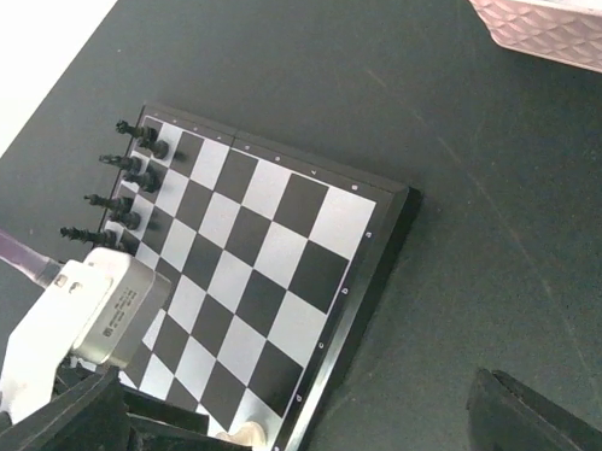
Question: Can you tell if pixel [69, 408] is more than 130 millimetres away from the camera?
Answer: no

Question: Please tell me the depth of pixel [153, 230] as seen from the camera. No need to be exact.
Answer: Looks like 367 millimetres.

Question: Tell me how far into the scene pixel [535, 387] sits, measured from the camera. No need to be exact.
Answer: About 196 millimetres from the camera.

Question: Estimate the camera's range to pixel [555, 45]. No need to be exact.
Answer: Approximately 202 millimetres.

Question: Checking: how far is pixel [550, 19] from my camera right now? No need to be exact.
Answer: 184 millimetres or so.

Question: From the camera's point of view, which is nearer: pixel [414, 437] or pixel [167, 365]?
Answer: I'd say pixel [414, 437].

Question: Any idea how far pixel [550, 19] is from pixel [69, 408]? No need to be exact.
Answer: I get 203 millimetres.

